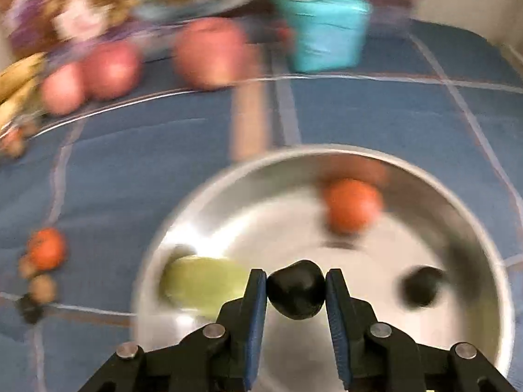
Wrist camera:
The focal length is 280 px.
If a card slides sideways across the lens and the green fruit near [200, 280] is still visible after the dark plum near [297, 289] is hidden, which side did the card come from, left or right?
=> right
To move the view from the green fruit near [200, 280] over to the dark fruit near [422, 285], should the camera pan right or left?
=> right
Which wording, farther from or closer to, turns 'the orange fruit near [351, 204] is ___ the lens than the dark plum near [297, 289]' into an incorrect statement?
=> closer to
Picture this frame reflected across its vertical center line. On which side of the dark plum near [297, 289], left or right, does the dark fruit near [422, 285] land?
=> left
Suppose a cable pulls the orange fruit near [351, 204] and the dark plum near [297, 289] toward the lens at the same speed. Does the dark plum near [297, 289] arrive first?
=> yes
